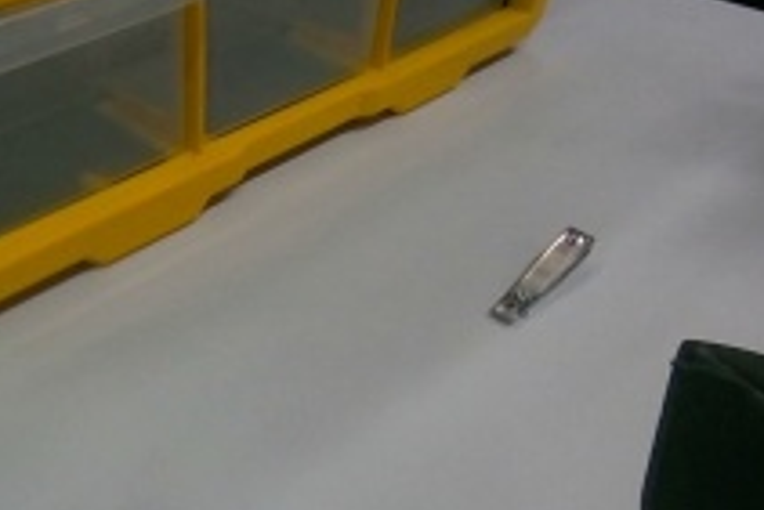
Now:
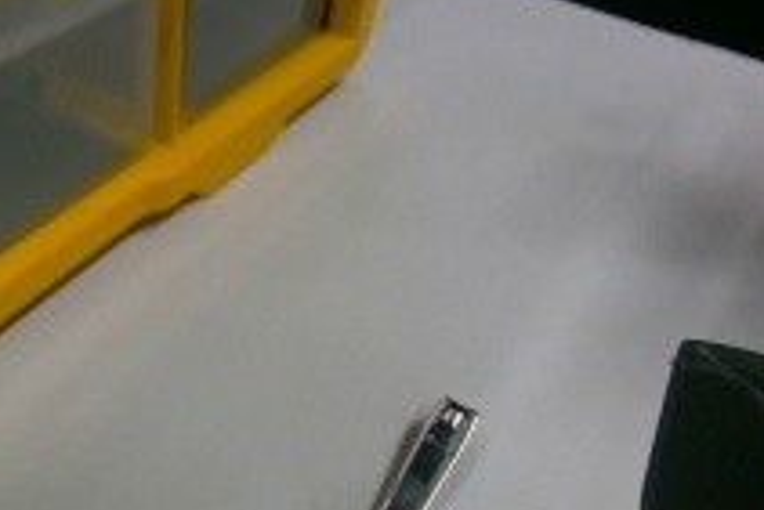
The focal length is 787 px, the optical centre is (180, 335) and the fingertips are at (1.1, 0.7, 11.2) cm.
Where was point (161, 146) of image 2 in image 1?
[373, 69]
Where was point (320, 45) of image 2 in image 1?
[501, 16]
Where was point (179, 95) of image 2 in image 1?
[391, 33]
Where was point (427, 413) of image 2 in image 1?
[555, 238]
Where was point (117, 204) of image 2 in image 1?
[341, 100]
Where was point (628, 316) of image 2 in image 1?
[734, 210]
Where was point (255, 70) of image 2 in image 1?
[447, 29]
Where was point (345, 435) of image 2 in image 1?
[493, 252]
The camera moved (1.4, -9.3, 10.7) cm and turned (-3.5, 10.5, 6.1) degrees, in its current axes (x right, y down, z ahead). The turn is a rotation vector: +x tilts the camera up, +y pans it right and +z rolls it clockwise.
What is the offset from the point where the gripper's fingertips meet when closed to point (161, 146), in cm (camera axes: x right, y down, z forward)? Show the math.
In image 1: (373, 69)
Lens distortion: small
Without the rotation = (373, 69) rotated by (3.5, -10.5, -6.1) degrees = (196, 10)
Disparity in y = 10 - 146 = -136 px
Pixels from centre = 10 - 335 = -325 px
Depth = (focal length × move down - pixels from centre × move ahead) / disparity = (787 × (-9.3) - (-325) × 10.7) / (-136) = (-7319.1 - (-3477.5)) / (-136) = -3841.6 / (-136) = 28.2 cm
Right of the camera = (x - centre x) × depth / focal length = (161 - 180) × 28.2 / 787 = -0.7 cm
Down from the camera = (y - centre y) × depth / focal length = (146 - 335) × 28.2 / 787 = -6.8 cm
Offset = (right, down, depth) - fingertips = (-0.7, -6.8, 28.2) - (1.1, 0.7, 11.2) = (-1.8, -7.5, 17.0) cm
Would closing now pinch that exact spot? no
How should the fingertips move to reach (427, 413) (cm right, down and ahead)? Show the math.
In image 1: (555, 238)
Lens distortion: small
Without the rotation = (555, 238) rotated by (3.5, -10.5, -6.1) degrees = (380, 167)
Disparity in y = 167 - 413 = -246 px
Pixels from centre = 167 - 335 = -168 px
Depth = (focal length × move down - pixels from centre × move ahead) / disparity = (787 × (-9.3) - (-168) × 10.7) / (-246) = (-7319.1 - (-1797.6)) / (-246) = -5521.5 / (-246) = 22.4 cm
Right of the camera = (x - centre x) × depth / focal length = (427 - 180) × 22.4 / 787 = 7.0 cm
Down from the camera = (y - centre y) × depth / focal length = (413 - 335) × 22.4 / 787 = 2.2 cm
Offset = (right, down, depth) - fingertips = (7.0, 2.2, 22.4) - (1.1, 0.7, 11.2) = (5.9, 1.5, 11.2) cm
Would closing now pinch that exact spot? no
